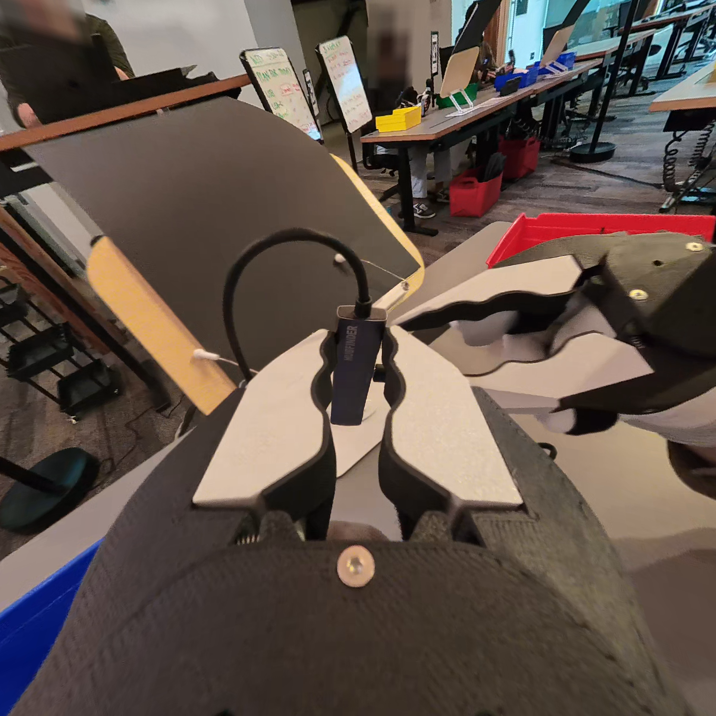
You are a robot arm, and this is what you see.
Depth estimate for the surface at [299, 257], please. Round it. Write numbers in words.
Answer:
Thirty-six centimetres
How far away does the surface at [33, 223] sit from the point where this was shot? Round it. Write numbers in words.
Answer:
Two hundred eighty-two centimetres
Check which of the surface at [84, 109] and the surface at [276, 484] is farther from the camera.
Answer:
The surface at [84, 109]
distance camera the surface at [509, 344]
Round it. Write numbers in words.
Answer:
Twenty centimetres
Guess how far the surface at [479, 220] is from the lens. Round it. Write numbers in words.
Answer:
Two hundred fifty-three centimetres
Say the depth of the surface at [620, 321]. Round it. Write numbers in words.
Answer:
Fifteen centimetres
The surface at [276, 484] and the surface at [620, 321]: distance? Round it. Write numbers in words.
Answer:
Eighteen centimetres
